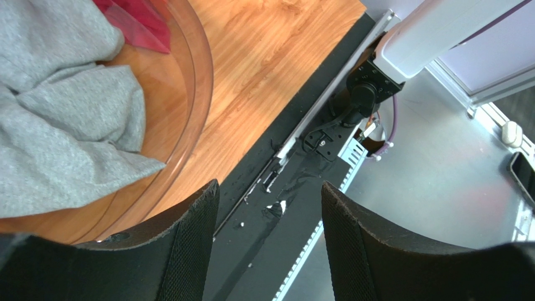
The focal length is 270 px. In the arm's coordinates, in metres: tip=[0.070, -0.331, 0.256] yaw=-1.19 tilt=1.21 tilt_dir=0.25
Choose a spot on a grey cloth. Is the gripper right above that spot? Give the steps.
Grey cloth: at (73, 101)
Going straight down, the gripper lands at: (209, 218)
Gap right in the image ≈ -0.152 m
Gap up in the image ≈ 0.096 m
Image right, in the arm's axes = (cos(yaw), sin(yaw)) = (cos(-1.19), sin(-1.19)) = (0.372, -0.928)
Image up, in the arm's axes = (-sin(yaw), cos(yaw)) = (0.928, 0.372)
Move = gap right * image right + gap up * image up = -0.152 * (0.372, -0.928) + 0.096 * (0.928, 0.372) = (0.033, 0.177) m
Target = tip + move = (0.070, -0.331) + (0.033, 0.177) = (0.103, -0.154) m
Distance to move = sqrt(0.033^2 + 0.177^2) = 0.180 m
Lined up (within 0.02 m)? 0.180 >= 0.02, so no
